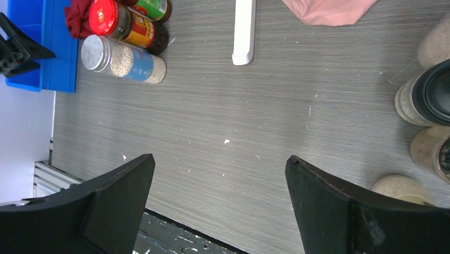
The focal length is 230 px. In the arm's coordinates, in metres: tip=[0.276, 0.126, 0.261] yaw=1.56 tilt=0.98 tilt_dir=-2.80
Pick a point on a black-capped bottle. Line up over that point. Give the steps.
Black-capped bottle: at (424, 98)
Spot straight below the gripper: (291, 143)
Gap right in the image: about 0.141 m
Gap up in the image: about 0.049 m
Image right, in the arm's axes = (cos(yaw), sin(yaw)) = (cos(1.56), sin(1.56)) = (0.011, 1.000)
Image up, in the arm's axes = (-sin(yaw), cos(yaw)) = (-1.000, 0.011)
Move = gap right * image right + gap up * image up = 0.141 * (0.011, 1.000) + 0.049 * (-1.000, 0.011) = (-0.047, 0.142) m
Target = tip + move = (0.276, 0.126) + (-0.047, 0.142) = (0.229, 0.268) m
Length of the move = sqrt((-0.047)^2 + 0.142^2) = 0.150 m
Lined up to begin with (within 0.02 m)? 0.150 >= 0.02, so no
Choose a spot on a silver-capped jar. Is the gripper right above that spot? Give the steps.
Silver-capped jar: at (122, 59)
Spot straight below the gripper: (291, 143)
Gap right in the image: about -0.257 m
Gap up in the image: about 0.142 m
Image right, in the arm's axes = (cos(yaw), sin(yaw)) = (cos(1.56), sin(1.56)) = (0.011, 1.000)
Image up, in the arm's axes = (-sin(yaw), cos(yaw)) = (-1.000, 0.011)
Move = gap right * image right + gap up * image up = -0.257 * (0.011, 1.000) + 0.142 * (-1.000, 0.011) = (-0.145, -0.255) m
Target = tip + move = (0.276, 0.126) + (-0.145, -0.255) = (0.131, -0.129) m
Length of the move = sqrt((-0.145)^2 + (-0.255)^2) = 0.293 m
Lined up (within 0.02 m)? 0.293 >= 0.02, so no
